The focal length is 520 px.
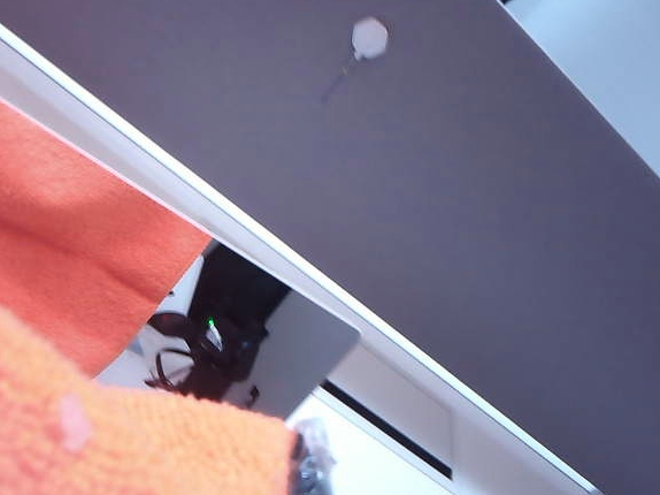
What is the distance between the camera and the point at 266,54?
47.9 cm

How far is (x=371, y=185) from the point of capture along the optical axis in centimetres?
53.8

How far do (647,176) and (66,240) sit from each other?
495mm

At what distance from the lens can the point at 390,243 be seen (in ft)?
1.888

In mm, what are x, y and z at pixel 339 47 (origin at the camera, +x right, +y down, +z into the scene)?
(9, -178, 465)

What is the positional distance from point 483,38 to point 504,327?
0.333m

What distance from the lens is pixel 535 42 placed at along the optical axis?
0.439 m

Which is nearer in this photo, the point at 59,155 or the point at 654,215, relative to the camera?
the point at 59,155

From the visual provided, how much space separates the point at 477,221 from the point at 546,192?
0.072m

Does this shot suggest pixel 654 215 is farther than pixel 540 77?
Yes

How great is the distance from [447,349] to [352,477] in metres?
0.225

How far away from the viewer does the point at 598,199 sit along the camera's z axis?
1.664 feet

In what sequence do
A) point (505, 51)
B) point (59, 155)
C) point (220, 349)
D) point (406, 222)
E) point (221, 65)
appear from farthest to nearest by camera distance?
1. point (406, 222)
2. point (221, 65)
3. point (505, 51)
4. point (220, 349)
5. point (59, 155)

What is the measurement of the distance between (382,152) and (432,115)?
6.1 centimetres

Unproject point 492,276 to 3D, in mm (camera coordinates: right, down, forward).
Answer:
(181, 33, 579)

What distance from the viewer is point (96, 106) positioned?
56.0cm

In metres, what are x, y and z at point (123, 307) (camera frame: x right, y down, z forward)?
(-0.084, 0.024, 0.214)

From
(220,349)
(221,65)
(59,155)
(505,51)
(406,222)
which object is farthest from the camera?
(406,222)

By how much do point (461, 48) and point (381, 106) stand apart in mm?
86

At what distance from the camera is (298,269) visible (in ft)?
2.037

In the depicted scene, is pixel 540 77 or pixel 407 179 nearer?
pixel 540 77

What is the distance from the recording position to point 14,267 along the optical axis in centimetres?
20.1

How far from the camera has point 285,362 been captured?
23.8 cm
